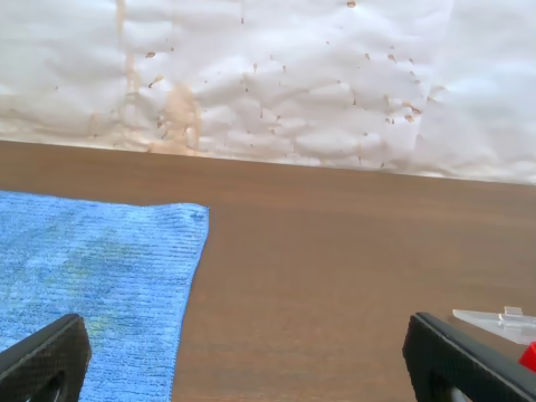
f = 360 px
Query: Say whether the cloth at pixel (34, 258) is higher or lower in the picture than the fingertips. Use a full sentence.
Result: The cloth at pixel (34, 258) is higher in the picture.
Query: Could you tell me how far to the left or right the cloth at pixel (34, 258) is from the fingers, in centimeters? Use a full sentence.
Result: Lining my fingers up with the cloth at pixel (34, 258) takes a sideways move of 22.2 centimeters to the left.
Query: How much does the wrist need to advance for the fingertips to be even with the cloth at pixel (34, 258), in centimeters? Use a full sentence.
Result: Depth-wise, along the approach, the cloth at pixel (34, 258) lies in front of the fingers by 21.7 centimeters.
